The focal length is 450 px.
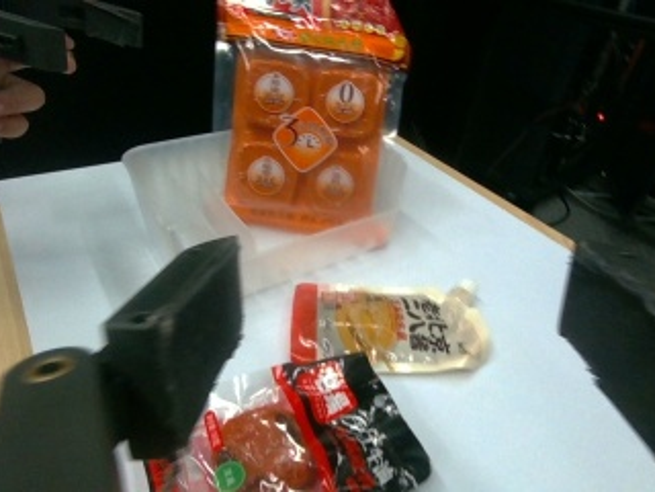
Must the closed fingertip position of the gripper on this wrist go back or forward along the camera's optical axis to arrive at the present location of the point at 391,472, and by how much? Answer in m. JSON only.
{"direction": "forward", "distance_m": 0.150}

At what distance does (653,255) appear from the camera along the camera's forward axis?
1.581 m

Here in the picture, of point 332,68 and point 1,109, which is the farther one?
point 332,68

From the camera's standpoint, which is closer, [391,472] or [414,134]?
[391,472]

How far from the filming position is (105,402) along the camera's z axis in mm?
62

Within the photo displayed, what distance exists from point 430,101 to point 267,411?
156.6 cm

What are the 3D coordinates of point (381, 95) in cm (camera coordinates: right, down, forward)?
(5.3, -14.7, 43.0)

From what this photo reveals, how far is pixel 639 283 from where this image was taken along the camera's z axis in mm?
72

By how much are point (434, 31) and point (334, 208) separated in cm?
131.5

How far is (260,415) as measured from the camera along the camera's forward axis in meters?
0.282

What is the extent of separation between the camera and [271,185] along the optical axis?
443 millimetres

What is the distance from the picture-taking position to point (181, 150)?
42.8cm

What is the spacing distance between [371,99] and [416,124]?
1.363m

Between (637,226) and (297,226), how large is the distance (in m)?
1.825

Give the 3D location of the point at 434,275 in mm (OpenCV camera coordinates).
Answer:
(107, 29, 435)

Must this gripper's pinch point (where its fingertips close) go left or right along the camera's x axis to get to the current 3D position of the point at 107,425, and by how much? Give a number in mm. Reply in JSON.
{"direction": "left", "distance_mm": 43}

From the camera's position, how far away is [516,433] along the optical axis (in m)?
0.303

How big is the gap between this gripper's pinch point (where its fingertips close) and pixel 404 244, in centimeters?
36.8

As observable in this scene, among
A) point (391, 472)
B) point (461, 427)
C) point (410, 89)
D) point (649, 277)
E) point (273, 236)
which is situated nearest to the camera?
point (649, 277)

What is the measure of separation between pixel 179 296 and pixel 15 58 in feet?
0.831

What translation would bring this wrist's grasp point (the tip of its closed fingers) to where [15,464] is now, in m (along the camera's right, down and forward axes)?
(-0.050, 0.015, -0.061)

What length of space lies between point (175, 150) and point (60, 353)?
1.259 ft

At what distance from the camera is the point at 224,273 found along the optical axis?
87 mm

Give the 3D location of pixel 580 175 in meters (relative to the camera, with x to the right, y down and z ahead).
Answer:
(1.144, -0.320, 1.931)

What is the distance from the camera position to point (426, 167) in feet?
2.043

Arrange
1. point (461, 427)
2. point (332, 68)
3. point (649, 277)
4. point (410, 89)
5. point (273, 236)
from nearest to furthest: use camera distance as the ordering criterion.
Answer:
point (649, 277) → point (461, 427) → point (332, 68) → point (273, 236) → point (410, 89)

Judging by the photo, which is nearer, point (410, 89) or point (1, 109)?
point (1, 109)
